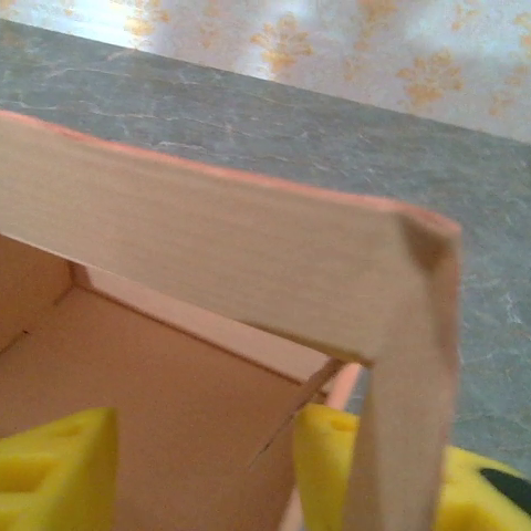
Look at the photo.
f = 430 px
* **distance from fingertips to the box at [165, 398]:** 102 mm
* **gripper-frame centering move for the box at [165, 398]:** left by 17 mm / down by 65 mm
